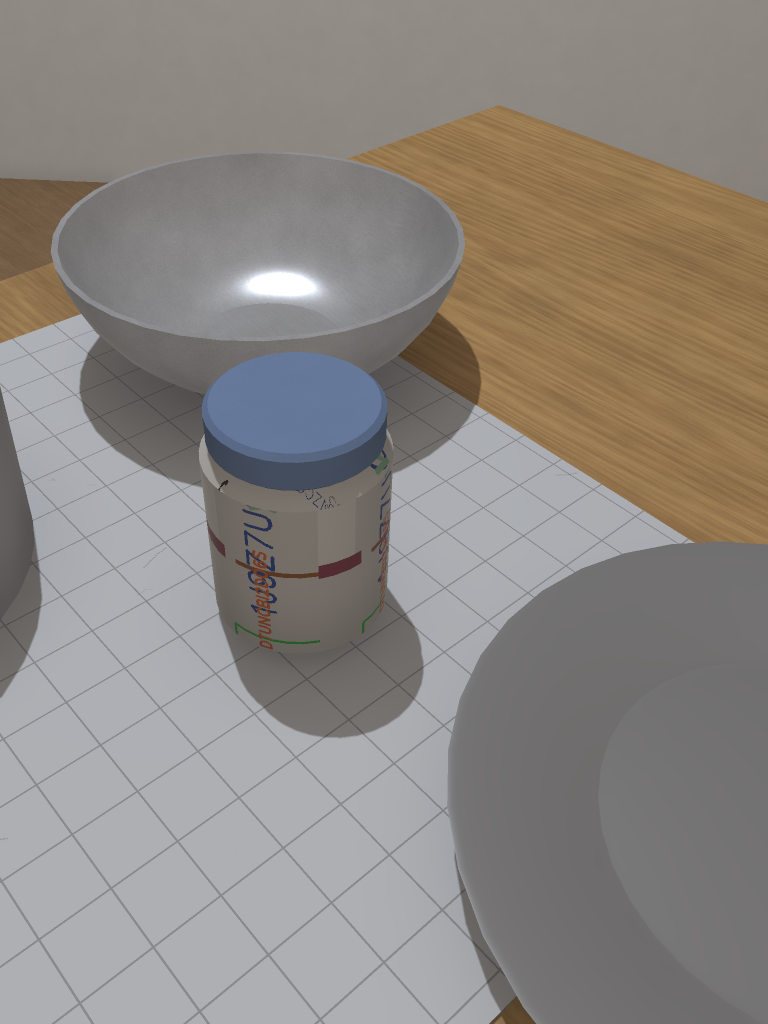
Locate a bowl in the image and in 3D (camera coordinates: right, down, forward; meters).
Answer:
(257, 262), at (-0.072, -0.141, 0.552)

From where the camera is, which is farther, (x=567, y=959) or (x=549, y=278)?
(x=549, y=278)

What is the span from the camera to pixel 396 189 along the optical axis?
52.6 cm

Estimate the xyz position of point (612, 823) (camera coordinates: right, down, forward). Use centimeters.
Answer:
(7.2, 9.9, 30.9)

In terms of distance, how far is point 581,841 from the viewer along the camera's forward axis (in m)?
0.30

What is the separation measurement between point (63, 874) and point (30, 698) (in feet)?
0.23

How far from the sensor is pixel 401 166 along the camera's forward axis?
0.70 m

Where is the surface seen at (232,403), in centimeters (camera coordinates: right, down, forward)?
(-4.9, -3.5, 31.6)

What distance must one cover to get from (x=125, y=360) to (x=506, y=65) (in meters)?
2.24

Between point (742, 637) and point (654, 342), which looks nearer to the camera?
point (742, 637)

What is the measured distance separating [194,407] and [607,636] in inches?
9.06

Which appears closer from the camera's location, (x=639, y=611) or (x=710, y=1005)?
(x=710, y=1005)

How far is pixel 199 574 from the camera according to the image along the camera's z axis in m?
0.39

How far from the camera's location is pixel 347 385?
1.070 ft

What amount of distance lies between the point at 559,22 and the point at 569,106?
20.5 cm

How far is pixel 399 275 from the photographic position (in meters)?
0.52

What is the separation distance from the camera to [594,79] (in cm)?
245.3

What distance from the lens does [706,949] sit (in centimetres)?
28.0
